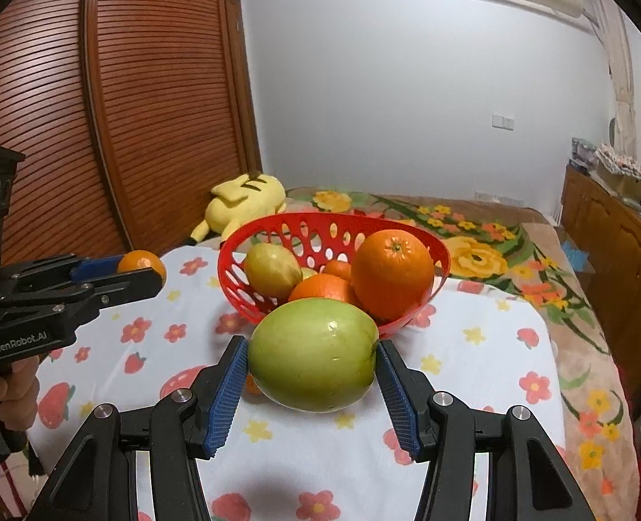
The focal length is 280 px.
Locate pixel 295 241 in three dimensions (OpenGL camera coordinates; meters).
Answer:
(-0.036, 0.028, -0.408)

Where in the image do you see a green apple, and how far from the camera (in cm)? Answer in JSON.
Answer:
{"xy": [312, 359], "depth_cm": 9.5}

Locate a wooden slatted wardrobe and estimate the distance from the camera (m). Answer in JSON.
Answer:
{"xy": [92, 127], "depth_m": 0.571}

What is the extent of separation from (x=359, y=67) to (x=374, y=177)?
2.883ft

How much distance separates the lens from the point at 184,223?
1.018m

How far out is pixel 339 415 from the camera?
23.5 centimetres

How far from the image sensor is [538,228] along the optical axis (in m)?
1.038

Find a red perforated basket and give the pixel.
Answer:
[414,230]

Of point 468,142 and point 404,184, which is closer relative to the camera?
point 468,142

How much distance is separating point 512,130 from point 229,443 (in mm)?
2262

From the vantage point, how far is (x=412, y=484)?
0.548 feet

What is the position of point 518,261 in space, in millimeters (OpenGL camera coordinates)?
(753, 2, -869)

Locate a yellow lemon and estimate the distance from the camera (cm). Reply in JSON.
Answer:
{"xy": [271, 271], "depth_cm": 29.5}

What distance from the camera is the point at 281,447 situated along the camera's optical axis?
208mm

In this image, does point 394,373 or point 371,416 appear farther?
point 371,416

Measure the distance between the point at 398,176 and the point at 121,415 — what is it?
222.2cm

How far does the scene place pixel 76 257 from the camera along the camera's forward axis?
0.149m

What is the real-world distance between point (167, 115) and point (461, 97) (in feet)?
5.968

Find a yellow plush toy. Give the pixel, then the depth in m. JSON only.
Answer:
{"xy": [246, 200], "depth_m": 1.093}

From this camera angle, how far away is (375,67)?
1635 millimetres

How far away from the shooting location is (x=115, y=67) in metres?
0.543

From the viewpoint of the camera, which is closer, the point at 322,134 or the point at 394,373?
the point at 394,373
